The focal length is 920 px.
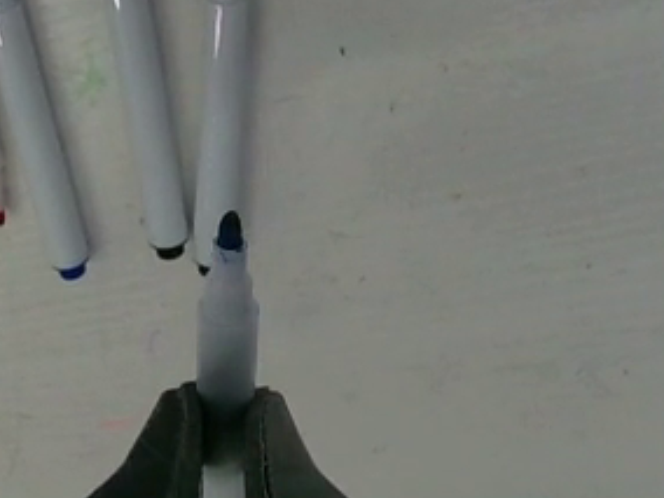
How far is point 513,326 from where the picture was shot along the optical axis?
238mm

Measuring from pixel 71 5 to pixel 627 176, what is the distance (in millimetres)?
126

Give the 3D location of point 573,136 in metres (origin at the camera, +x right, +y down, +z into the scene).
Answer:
(0.051, -0.024, 0.203)

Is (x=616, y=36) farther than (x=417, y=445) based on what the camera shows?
No

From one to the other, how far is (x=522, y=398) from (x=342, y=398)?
0.05 m

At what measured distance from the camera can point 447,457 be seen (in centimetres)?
27.0

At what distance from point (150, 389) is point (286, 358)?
41 millimetres

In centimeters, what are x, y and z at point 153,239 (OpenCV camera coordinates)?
(-4.2, -0.2, 21.4)

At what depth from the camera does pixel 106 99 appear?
19.8cm

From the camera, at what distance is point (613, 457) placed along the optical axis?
268 millimetres

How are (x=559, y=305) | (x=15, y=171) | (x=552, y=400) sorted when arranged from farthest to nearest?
(x=552, y=400) → (x=559, y=305) → (x=15, y=171)

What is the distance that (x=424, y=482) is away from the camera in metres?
0.28

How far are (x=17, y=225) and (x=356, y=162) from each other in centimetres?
8.5

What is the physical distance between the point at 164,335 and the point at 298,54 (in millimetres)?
89

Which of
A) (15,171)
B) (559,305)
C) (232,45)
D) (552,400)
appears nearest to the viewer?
(232,45)

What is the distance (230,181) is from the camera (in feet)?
0.68

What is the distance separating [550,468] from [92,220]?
14.8 centimetres

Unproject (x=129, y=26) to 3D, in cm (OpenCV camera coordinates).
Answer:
(-4.2, -4.6, 18.5)

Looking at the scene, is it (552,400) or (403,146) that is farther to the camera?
(552,400)

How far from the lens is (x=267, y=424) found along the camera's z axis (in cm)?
12.5

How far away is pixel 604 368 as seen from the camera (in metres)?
0.25

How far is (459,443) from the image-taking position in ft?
0.87

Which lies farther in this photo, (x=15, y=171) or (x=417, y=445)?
(x=417, y=445)
